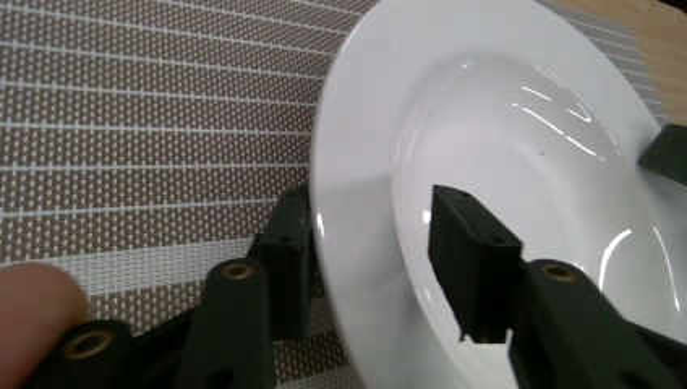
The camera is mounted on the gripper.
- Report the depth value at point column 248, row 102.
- 12.9 centimeters
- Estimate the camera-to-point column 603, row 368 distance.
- 4.7 centimeters
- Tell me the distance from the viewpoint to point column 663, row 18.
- 34.8 centimeters
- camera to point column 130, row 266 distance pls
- 9.8 centimeters
